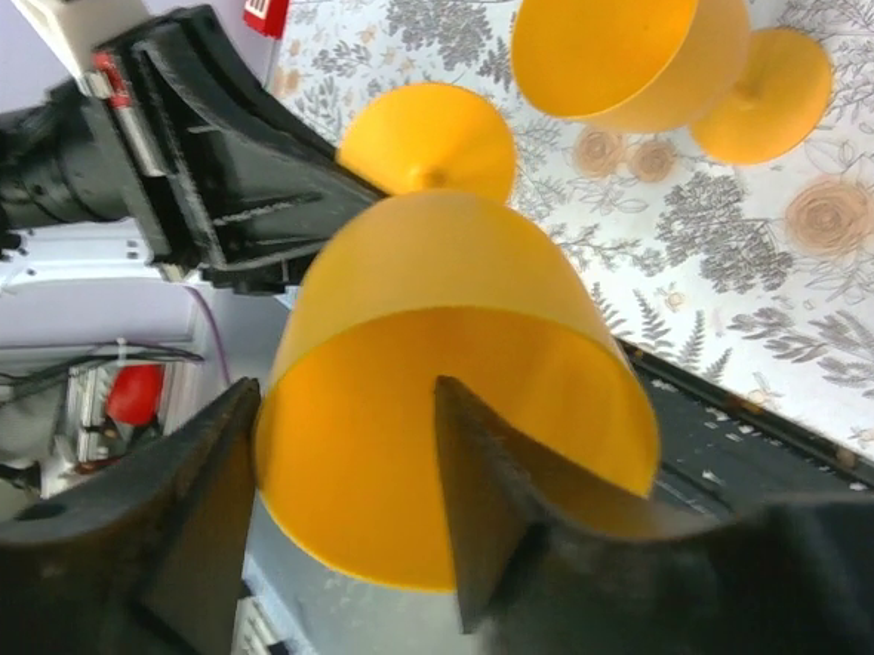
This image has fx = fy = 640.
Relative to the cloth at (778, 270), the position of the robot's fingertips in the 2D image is lower.
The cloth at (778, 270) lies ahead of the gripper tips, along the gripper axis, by 0.16m.
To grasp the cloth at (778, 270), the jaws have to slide right.
